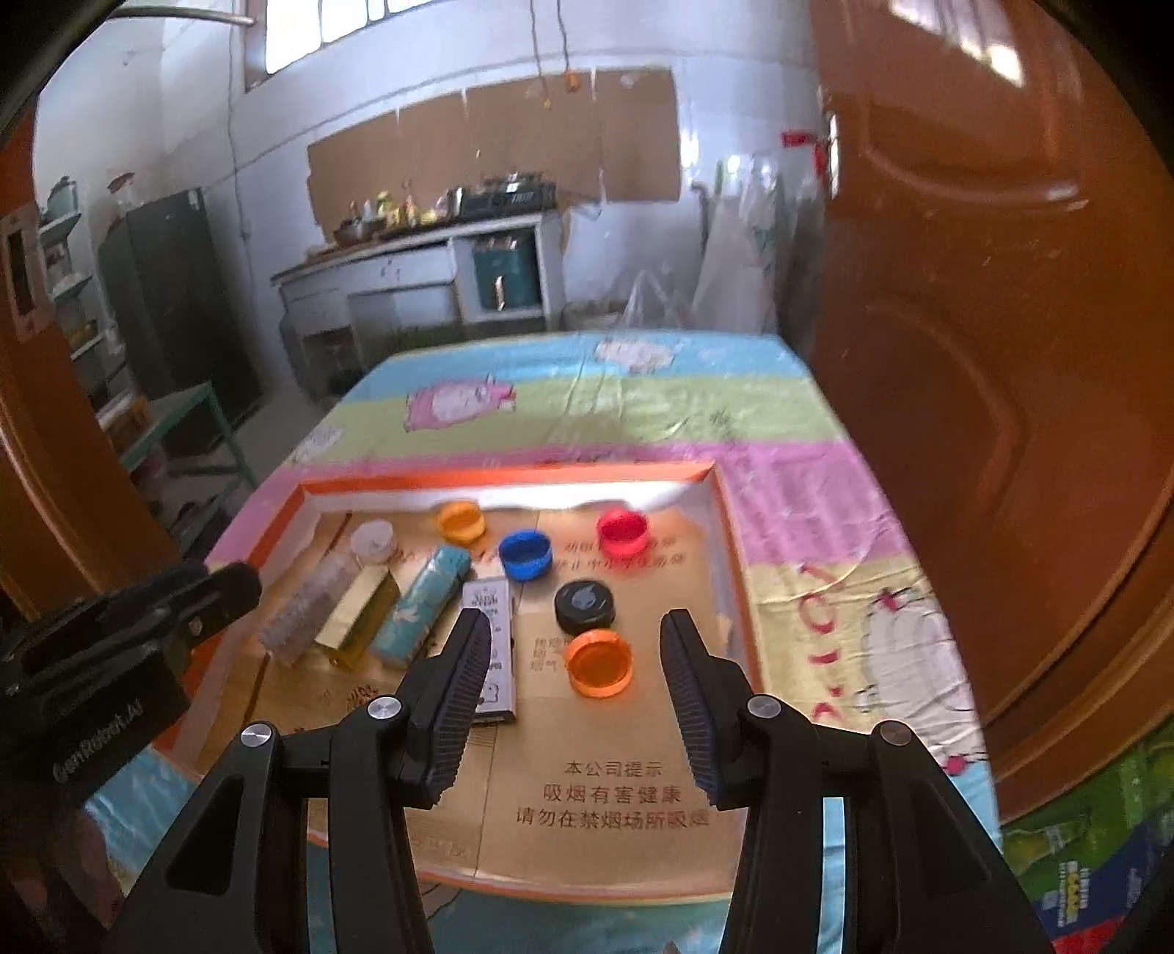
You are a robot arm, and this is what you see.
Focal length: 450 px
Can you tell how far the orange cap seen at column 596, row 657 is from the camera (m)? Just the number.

0.20

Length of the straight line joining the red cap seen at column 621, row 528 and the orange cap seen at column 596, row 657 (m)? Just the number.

0.09

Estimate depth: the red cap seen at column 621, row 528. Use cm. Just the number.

26

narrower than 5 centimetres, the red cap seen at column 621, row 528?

yes

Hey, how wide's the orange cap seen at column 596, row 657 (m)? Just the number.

0.03

